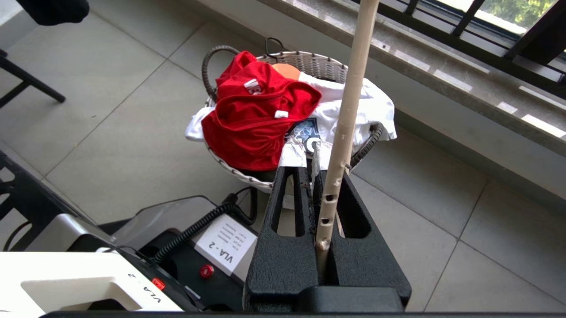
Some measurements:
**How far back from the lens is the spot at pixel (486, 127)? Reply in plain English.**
The range from the camera to the spot at pixel (486, 127) is 0.758 m.

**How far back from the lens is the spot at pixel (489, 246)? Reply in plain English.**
The range from the camera to the spot at pixel (489, 246) is 0.826 m.

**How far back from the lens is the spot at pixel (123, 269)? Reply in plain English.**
The range from the camera to the spot at pixel (123, 269) is 0.385 m.

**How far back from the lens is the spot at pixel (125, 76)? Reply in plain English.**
The range from the camera to the spot at pixel (125, 76) is 1.112 m.

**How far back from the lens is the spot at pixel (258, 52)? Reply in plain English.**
The range from the camera to the spot at pixel (258, 52) is 1.125 m.

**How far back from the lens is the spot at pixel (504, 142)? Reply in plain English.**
The range from the camera to the spot at pixel (504, 142) is 0.763 m.

